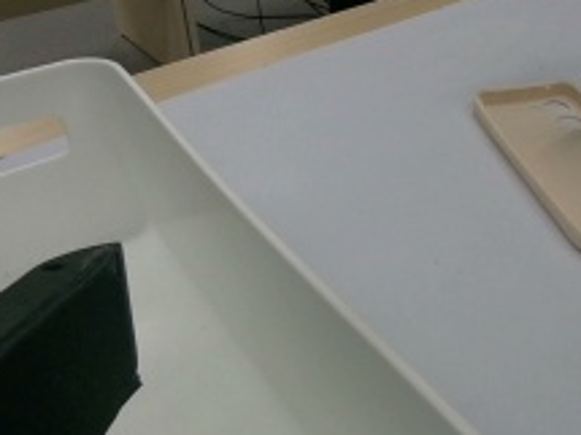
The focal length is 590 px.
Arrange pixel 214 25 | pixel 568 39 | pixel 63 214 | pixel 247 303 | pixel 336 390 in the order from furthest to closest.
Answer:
pixel 214 25, pixel 568 39, pixel 63 214, pixel 247 303, pixel 336 390

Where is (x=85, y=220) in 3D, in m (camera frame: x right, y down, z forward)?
(-0.101, 0.001, 0.307)

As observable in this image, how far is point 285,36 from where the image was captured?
0.572 meters

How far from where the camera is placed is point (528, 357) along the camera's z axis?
24.4 cm

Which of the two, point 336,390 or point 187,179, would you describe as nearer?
point 336,390

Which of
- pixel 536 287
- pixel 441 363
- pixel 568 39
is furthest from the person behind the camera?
pixel 568 39

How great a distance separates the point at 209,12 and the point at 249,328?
219.8 centimetres

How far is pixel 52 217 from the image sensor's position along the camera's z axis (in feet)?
0.982

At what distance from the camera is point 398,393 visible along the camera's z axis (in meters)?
0.141

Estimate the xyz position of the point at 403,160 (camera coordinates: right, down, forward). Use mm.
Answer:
(72, -36, 365)

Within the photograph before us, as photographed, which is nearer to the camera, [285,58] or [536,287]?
[536,287]

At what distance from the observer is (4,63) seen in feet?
6.914

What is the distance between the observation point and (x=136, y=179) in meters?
0.303

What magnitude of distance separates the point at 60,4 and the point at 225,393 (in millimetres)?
1569

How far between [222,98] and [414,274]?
0.221 m

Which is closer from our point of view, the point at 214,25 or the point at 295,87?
the point at 295,87

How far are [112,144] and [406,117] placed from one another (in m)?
0.203

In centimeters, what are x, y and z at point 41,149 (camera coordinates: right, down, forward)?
(-15.7, -4.3, 39.7)

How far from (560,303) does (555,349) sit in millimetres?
29

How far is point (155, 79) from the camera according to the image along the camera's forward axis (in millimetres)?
517

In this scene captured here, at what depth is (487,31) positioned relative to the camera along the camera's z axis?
1.683 feet

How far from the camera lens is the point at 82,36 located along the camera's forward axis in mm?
2244

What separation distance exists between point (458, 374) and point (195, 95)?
292 mm
